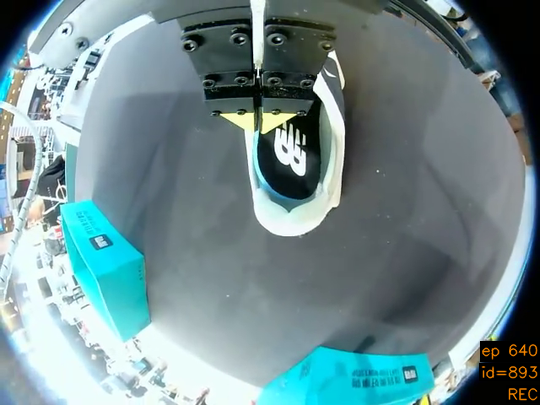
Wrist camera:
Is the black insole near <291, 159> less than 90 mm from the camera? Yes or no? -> No.
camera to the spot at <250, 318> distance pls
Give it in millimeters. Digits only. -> 262
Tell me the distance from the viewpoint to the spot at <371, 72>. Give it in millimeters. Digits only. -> 160
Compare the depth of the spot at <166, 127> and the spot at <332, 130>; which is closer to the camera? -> spot at <332, 130>
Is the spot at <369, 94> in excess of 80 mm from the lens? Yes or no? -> Yes.
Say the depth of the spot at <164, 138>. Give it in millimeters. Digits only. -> 271
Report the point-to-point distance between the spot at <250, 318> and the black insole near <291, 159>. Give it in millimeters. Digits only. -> 280
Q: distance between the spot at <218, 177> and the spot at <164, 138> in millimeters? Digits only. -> 136
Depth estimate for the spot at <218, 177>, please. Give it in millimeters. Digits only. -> 245
